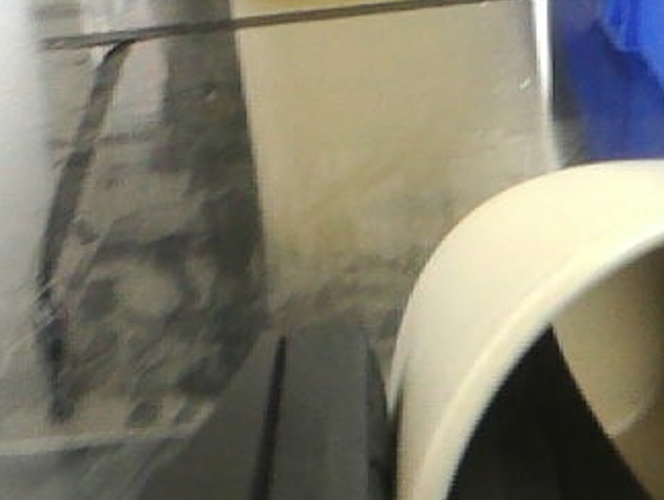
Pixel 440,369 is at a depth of 10.0 cm.
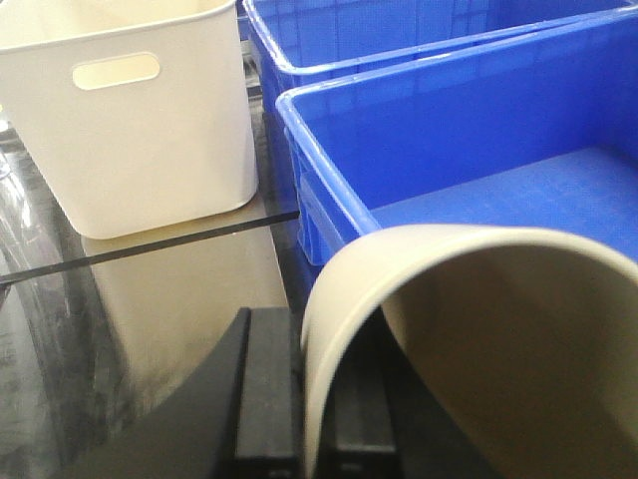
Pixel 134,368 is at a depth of 43.0 cm.
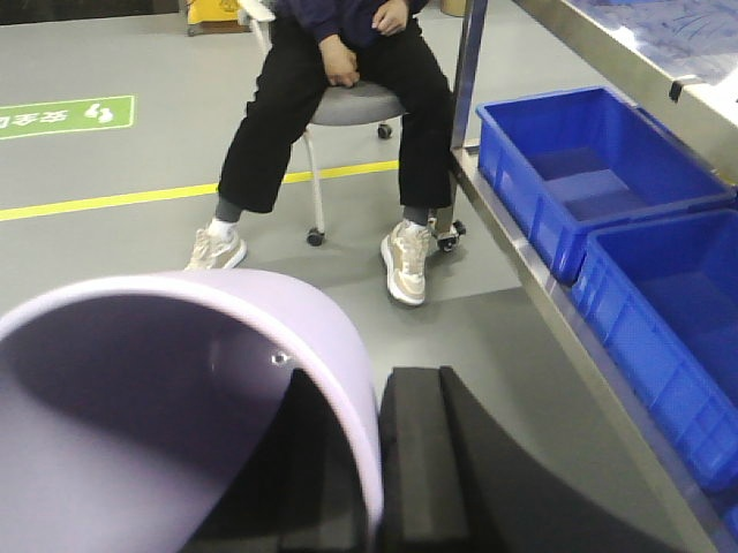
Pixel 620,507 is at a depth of 120.0 cm.
